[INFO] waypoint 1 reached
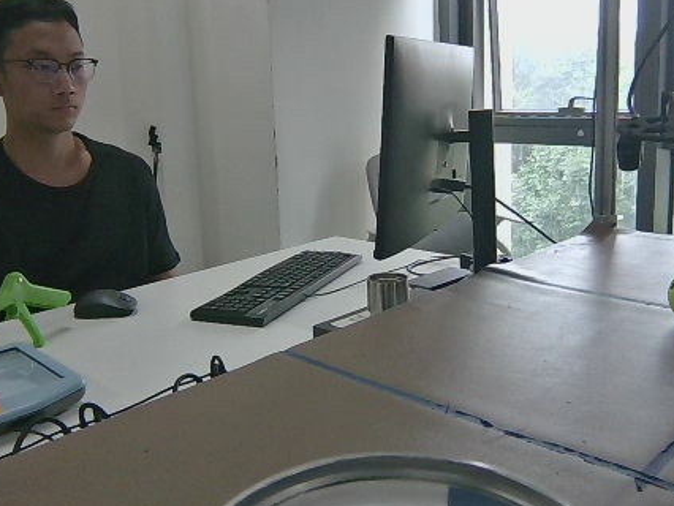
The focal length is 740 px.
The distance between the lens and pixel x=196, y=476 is 0.570 meters.
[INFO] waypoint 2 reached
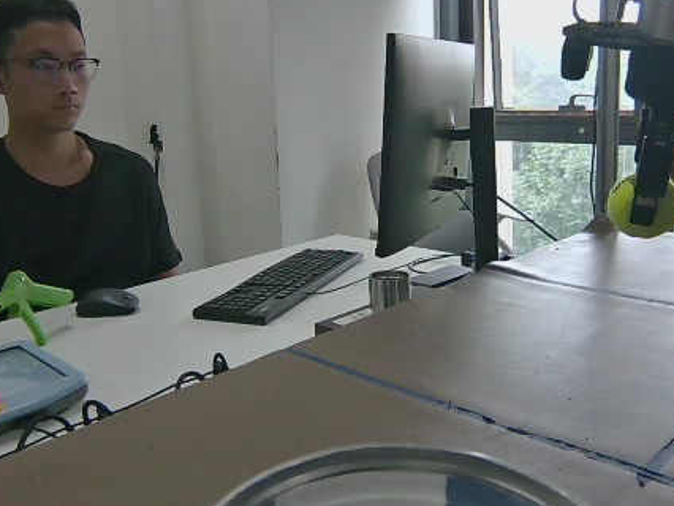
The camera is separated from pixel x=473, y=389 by 0.694 meters.
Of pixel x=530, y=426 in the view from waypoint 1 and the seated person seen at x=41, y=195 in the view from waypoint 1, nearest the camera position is pixel x=530, y=426 in the view from waypoint 1.
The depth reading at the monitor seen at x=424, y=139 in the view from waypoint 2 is 1.152 meters.
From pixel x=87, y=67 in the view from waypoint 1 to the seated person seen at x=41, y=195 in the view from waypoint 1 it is 0.266 meters.
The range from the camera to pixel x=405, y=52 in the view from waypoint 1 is 1.038 meters.
